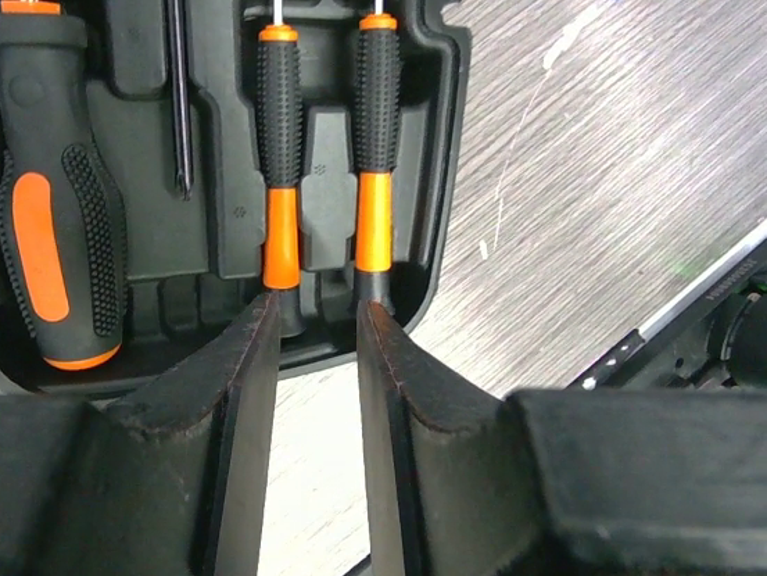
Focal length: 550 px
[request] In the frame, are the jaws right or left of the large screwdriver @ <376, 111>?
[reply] Left
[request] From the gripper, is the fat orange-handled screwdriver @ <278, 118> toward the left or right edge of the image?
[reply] Left
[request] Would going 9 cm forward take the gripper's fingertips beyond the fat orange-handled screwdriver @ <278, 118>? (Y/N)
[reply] Y
